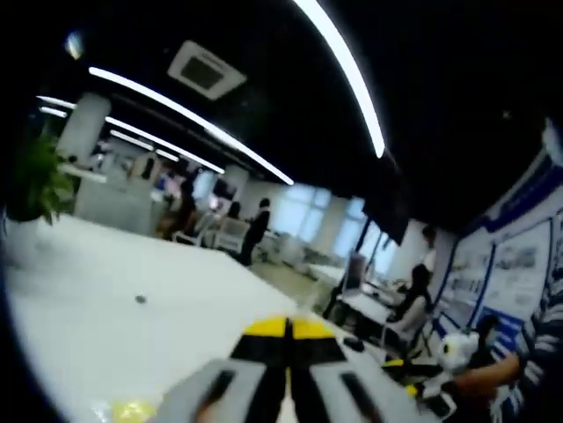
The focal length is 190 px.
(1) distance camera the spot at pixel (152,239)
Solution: 80.0 cm
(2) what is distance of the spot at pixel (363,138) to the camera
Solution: 254.7 cm
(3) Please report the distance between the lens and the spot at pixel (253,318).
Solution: 57.1 cm
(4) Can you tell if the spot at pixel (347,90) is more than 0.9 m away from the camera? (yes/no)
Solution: yes
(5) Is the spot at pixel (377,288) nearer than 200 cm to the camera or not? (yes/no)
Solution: yes
